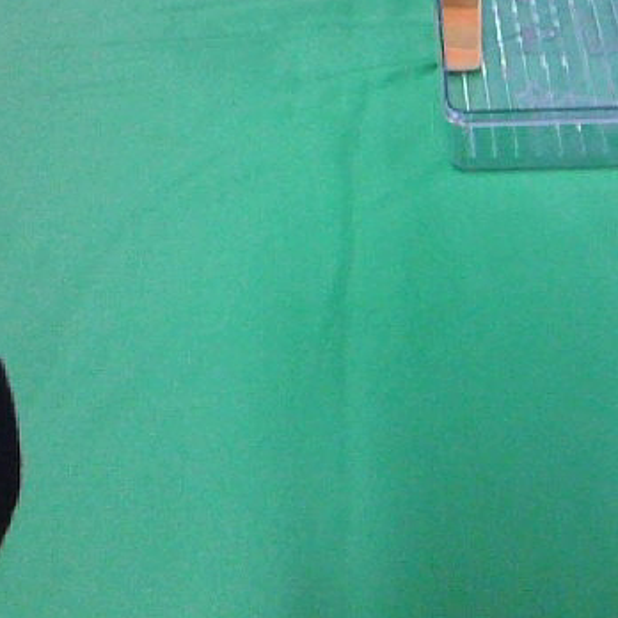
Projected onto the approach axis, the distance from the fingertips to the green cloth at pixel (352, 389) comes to 21.7 cm.
